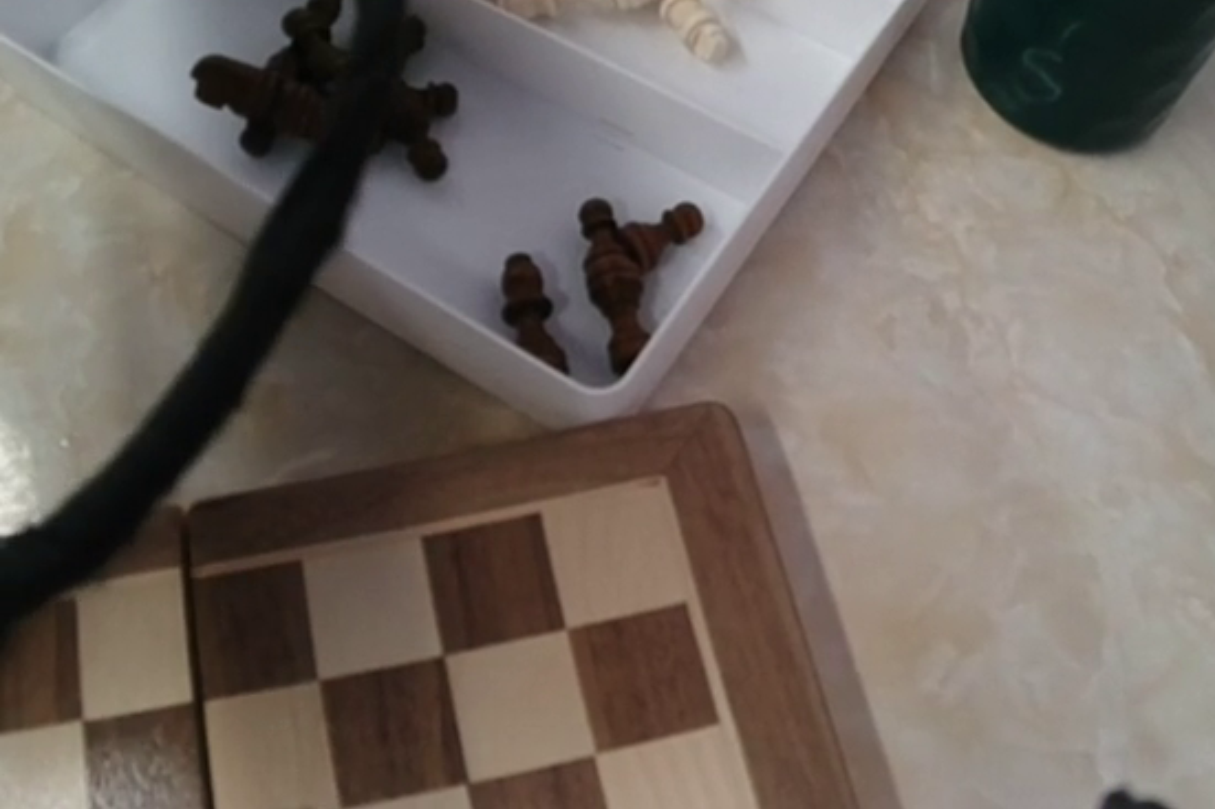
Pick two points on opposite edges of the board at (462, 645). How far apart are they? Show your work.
True span ~ 14.4 cm
Opposite edges: (200, 677), (793, 606)
Span in pixels = sqrt((793 - 200)**2 + (677 - 606)**2) = 597 px
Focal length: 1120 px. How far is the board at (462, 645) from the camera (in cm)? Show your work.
Depth = focal length * true span / span in pixels = 1120 * 14.4 / 597 = 27.0 cm
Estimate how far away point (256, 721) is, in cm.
24.0
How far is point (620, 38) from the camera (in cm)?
39.5
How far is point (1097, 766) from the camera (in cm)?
27.6
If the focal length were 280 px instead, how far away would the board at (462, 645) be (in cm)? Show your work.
Depth = focal length * true span / span in pixels = 280 * 14.4 / 597 = 6.8 cm
